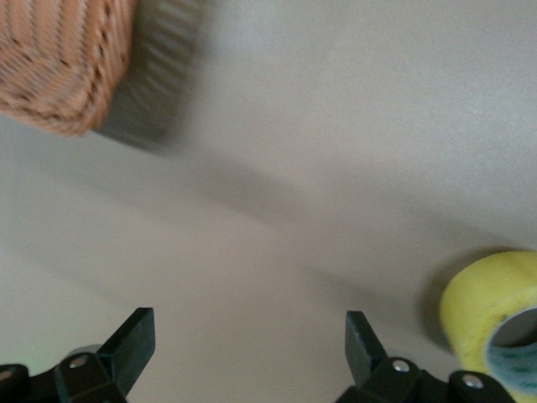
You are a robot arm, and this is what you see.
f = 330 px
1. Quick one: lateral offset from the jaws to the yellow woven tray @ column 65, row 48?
Left: 152 millimeters
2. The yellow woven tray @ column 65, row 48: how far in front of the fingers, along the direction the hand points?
106 millimeters
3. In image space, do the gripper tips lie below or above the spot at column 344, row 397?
Above
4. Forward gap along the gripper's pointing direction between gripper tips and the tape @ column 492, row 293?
59 millimeters
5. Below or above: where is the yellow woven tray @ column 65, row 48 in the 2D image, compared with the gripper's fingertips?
Above
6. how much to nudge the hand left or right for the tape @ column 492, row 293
Right: 164 millimeters
